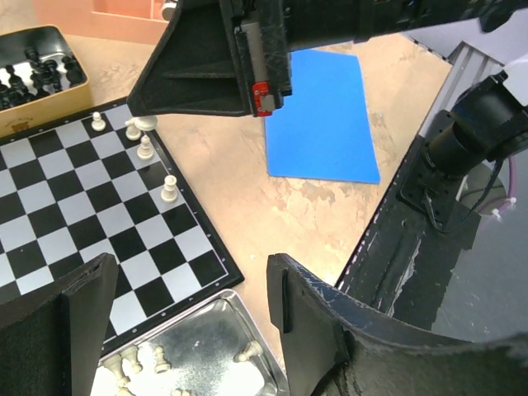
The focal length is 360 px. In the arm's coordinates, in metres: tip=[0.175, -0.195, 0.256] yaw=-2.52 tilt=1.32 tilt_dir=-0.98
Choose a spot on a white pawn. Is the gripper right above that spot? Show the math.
White pawn: pixel (169, 193)
Going straight down, the gripper lands at: (174, 337)
Offset right in the image ≈ -0.014 m
Offset up in the image ≈ 0.147 m
Image right, in the arm's axes = (cos(yaw), sin(yaw)) = (cos(-2.52), sin(-2.52)) = (-0.813, -0.582)
Image up, in the arm's axes = (-sin(yaw), cos(yaw)) = (0.582, -0.813)
Move = offset right × image right + offset up × image up = -0.014 × (-0.813, -0.582) + 0.147 × (0.582, -0.813) = (0.097, -0.111) m
Goal = tip + move = (0.175, -0.195) + (0.097, -0.111) = (0.272, -0.306) m
Length of the move = √(0.097² + (-0.111)²) = 0.147 m
Lined up (within 0.02 m)? 0.147 ≥ 0.02, so no
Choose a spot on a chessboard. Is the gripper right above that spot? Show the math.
Chessboard: pixel (40, 200)
Going straight down, the gripper lands at: (174, 337)
Offset right in the image ≈ -0.153 m
Offset up in the image ≈ 0.134 m
Image right, in the arm's axes = (cos(yaw), sin(yaw)) = (cos(-2.52), sin(-2.52)) = (-0.813, -0.582)
Image up, in the arm's axes = (-sin(yaw), cos(yaw)) = (0.582, -0.813)
Move = offset right × image right + offset up × image up = -0.153 × (-0.813, -0.582) + 0.134 × (0.582, -0.813) = (0.202, -0.020) m
Goal = tip + move = (0.175, -0.195) + (0.202, -0.020) = (0.377, -0.215) m
Length of the move = √(0.202² + (-0.020)²) = 0.203 m
Lined up (within 0.02 m)? 0.203 ≥ 0.02, so no
